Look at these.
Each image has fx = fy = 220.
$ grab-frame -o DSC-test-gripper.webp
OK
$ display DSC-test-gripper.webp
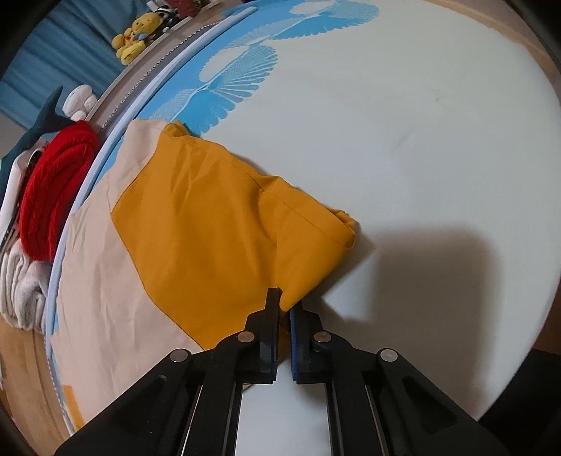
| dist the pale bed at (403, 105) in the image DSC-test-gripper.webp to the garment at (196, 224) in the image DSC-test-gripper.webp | 8 in |
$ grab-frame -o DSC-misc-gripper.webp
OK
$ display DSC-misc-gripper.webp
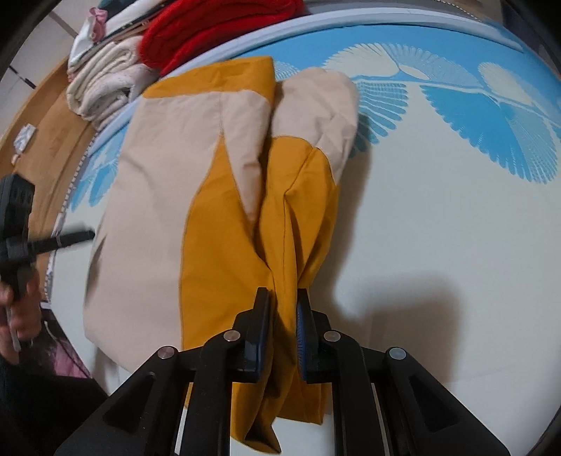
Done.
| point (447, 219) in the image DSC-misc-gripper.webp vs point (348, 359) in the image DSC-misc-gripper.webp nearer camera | Point (348, 359) in the image DSC-misc-gripper.webp |
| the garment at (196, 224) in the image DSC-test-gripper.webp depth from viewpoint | 6 in |
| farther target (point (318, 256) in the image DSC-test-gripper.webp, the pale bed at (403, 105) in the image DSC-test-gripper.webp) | The pale bed at (403, 105) in the image DSC-test-gripper.webp |
